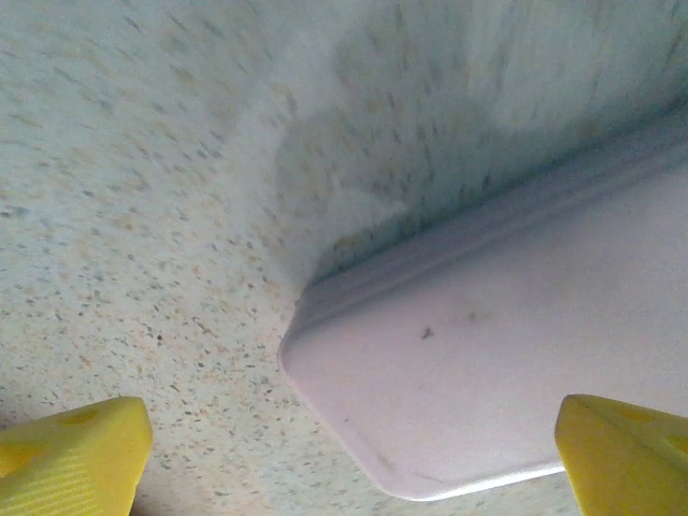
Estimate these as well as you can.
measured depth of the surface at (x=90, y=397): 19.9 centimeters.
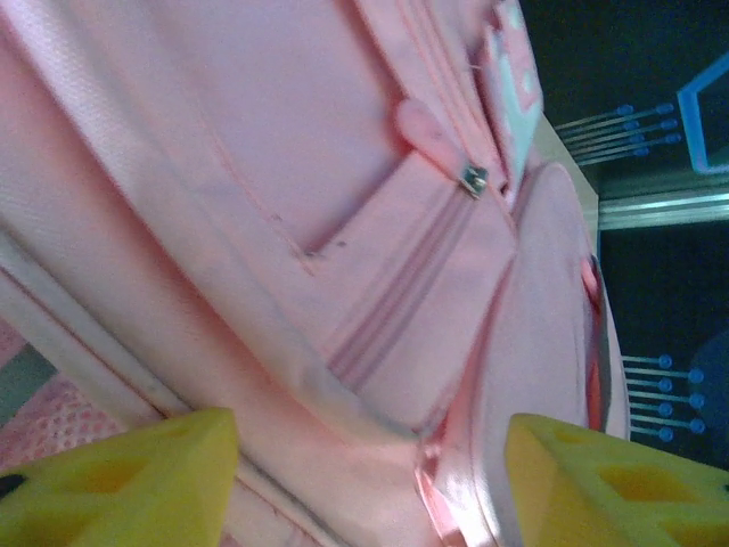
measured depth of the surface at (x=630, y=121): 56.0 centimeters.
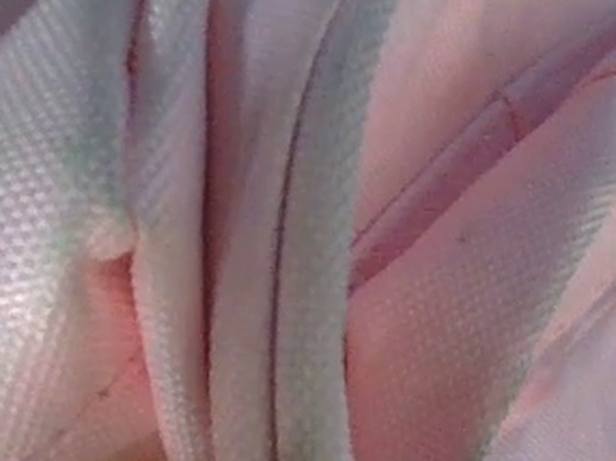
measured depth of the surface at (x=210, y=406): 7.1 centimeters.
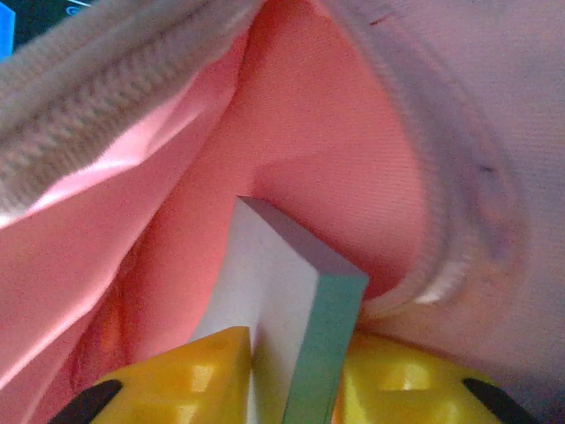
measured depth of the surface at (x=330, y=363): 7.0 centimeters.
